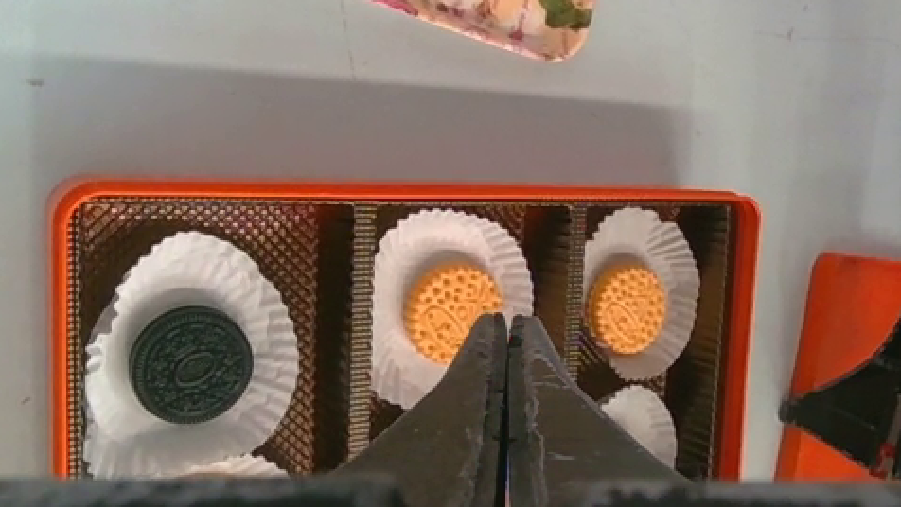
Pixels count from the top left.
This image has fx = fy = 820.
Once the image is turned upside down by a half-turn rotation, is the black cookie at pixel (192,349) on the left or right of the orange-tan cookie at pixel (455,296)?
Answer: Right
In a left-right flipped copy of this picture, which side would the orange-tan cookie at pixel (455,296) be on relative to the black cookie at pixel (192,349), right or left?
Answer: Left
